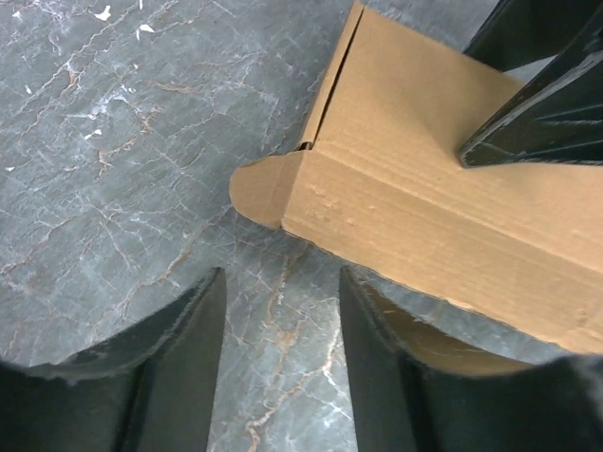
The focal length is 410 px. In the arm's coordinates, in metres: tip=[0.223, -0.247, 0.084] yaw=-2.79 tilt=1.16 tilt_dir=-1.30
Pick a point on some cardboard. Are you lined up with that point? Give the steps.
Cardboard: pixel (502, 237)
Where the gripper would land if lowered straight down: (257, 297)
Offset right in the picture ≈ 0.116 m
Offset up in the picture ≈ 0.025 m
Picture right, in the arm's axes = (cos(yaw), sin(yaw)) = (cos(-2.79), sin(-2.79)) = (-0.939, -0.344)
Picture up, in the arm's axes = (-sin(yaw), cos(yaw)) = (0.344, -0.939)
Move = offset right × picture right + offset up × picture up = 0.116 × (-0.939, -0.344) + 0.025 × (0.344, -0.939) = (-0.100, -0.063) m
Goal = tip + move = (0.223, -0.247) + (-0.100, -0.063) = (0.123, -0.310) m
Length of the move = √((-0.100)² + (-0.063)²) = 0.118 m
Lined up (within 0.02 m)? 0.118 ≥ 0.02, so no
